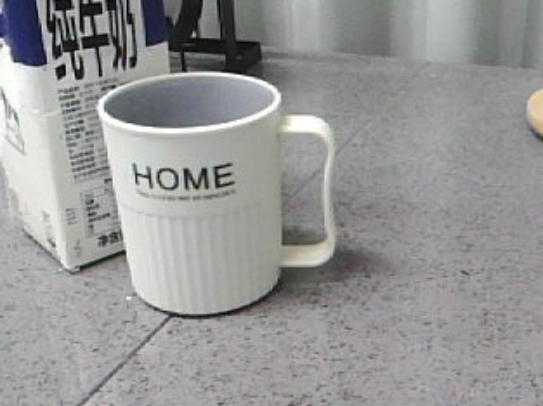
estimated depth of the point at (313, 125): 39 cm
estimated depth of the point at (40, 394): 36 cm
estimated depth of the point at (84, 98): 42 cm
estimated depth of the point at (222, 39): 79 cm
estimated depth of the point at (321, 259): 43 cm
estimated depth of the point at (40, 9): 40 cm
